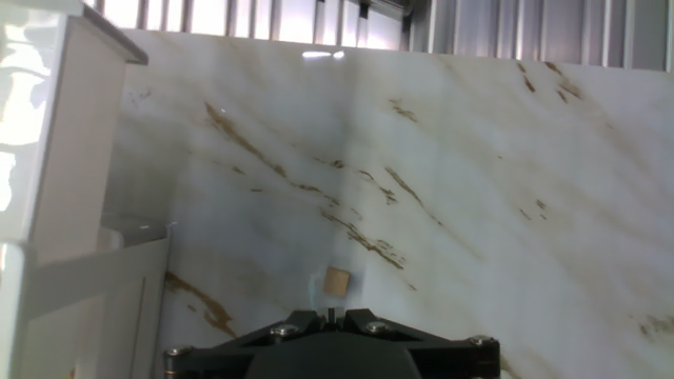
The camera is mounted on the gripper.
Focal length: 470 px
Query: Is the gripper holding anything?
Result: No, the gripper doesn't appear to be holding anything.
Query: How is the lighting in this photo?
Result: It is uneven, with bright light coming in at the top and glare on the white surface at the left.
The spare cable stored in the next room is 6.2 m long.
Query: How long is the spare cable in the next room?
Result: The spare cable is 6.2 m long.
Query: Distance of the spot at x=64, y=179 from the lens? Answer in centimeters. Number only.
Result: 26.5
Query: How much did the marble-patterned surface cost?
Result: I can't tell its price from the photo.
